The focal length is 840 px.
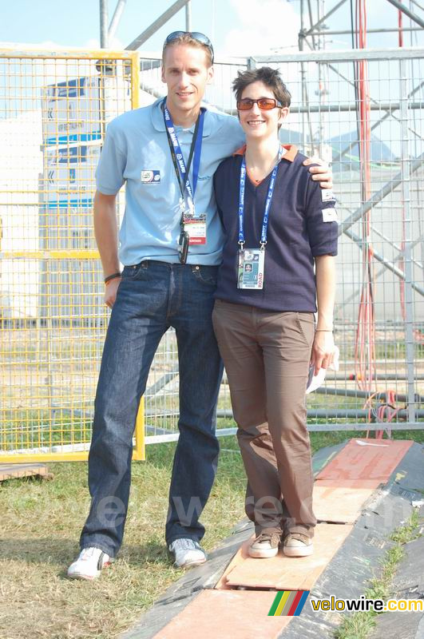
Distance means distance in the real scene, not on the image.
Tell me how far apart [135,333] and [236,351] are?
1.50 feet

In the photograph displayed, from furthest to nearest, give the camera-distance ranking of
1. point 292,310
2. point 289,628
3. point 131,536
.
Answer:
point 131,536
point 292,310
point 289,628

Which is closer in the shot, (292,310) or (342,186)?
(292,310)

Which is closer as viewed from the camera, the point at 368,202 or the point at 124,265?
the point at 124,265

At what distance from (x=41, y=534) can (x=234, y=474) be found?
151 centimetres

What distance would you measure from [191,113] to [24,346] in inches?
98.8

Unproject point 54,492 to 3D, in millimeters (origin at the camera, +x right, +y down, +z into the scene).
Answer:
(-981, 1078, 5234)

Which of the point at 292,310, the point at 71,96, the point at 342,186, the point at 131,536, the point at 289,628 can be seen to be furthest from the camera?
the point at 342,186

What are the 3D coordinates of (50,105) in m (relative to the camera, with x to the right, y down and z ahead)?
(-1.05, -1.39, 5.45)

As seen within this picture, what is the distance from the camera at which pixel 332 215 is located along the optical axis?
3459mm

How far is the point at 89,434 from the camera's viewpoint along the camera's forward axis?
6.28 metres

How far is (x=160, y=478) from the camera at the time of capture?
543 centimetres

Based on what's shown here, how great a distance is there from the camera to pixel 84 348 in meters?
5.58

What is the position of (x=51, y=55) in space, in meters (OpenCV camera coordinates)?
(-0.98, -1.60, 5.11)

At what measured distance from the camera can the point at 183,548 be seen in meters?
3.77

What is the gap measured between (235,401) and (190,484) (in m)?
0.49

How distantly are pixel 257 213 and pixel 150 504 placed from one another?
83.1 inches

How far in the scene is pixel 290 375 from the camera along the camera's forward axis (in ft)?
11.4

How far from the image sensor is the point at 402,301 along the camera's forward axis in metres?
6.59

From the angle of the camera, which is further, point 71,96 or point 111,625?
point 71,96

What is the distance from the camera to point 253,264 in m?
3.47

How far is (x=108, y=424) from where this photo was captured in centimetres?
368

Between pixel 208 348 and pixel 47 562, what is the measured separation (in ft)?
4.14
